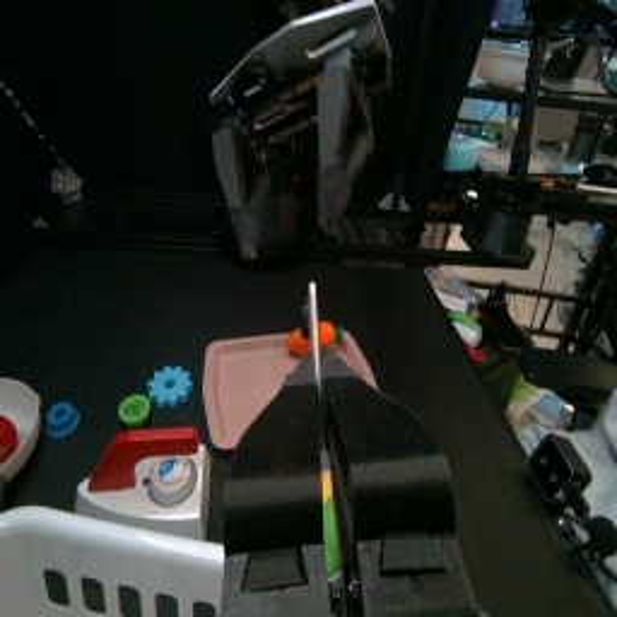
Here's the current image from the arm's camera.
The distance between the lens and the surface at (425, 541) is 0.07 metres.
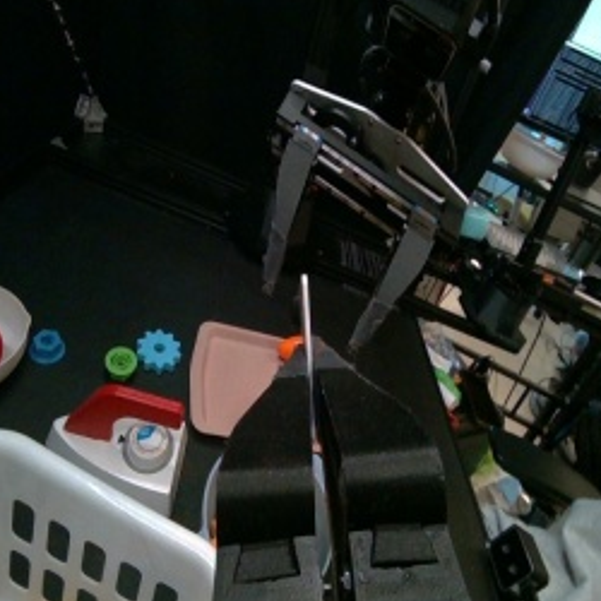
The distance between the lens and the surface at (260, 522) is 0.07 metres.
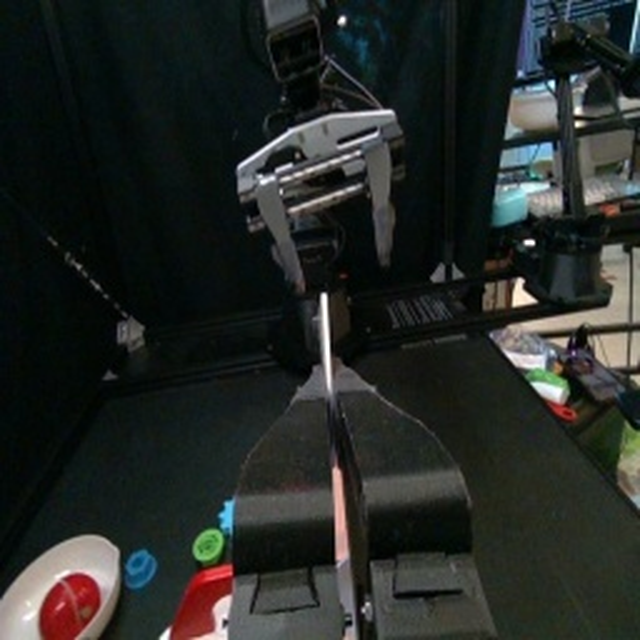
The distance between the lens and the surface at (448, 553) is 0.07 metres.
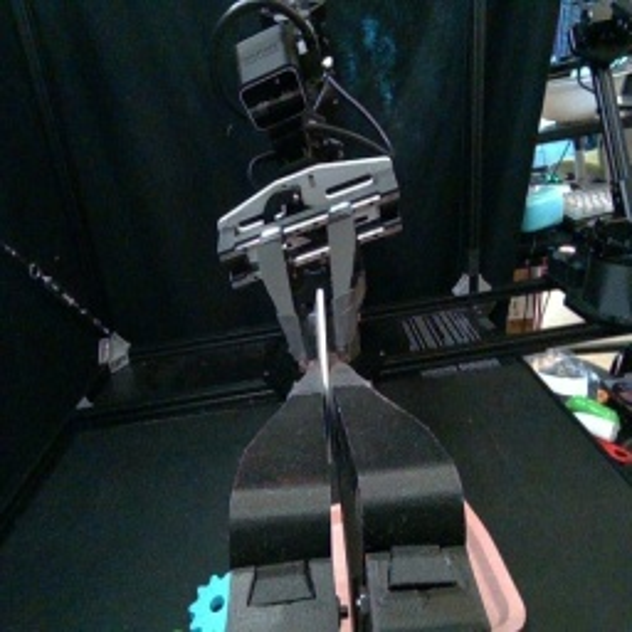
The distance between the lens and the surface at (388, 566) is 0.07 metres.
